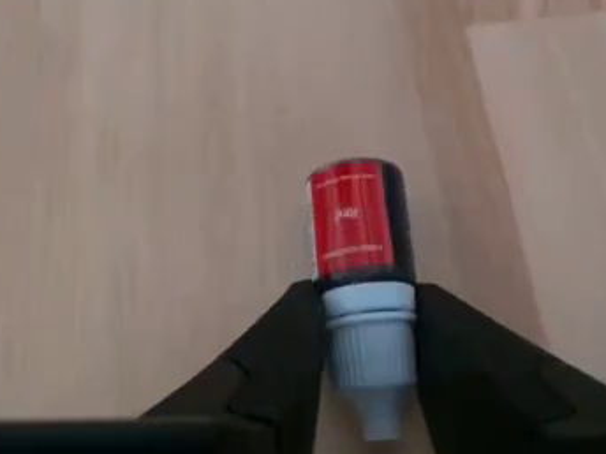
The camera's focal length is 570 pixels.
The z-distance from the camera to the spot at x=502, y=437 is 6.6 cm.
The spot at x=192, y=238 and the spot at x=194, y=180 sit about 1.3 cm from each other.
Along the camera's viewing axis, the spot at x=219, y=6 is 13.7 cm out.
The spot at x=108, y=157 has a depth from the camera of 12.5 cm.
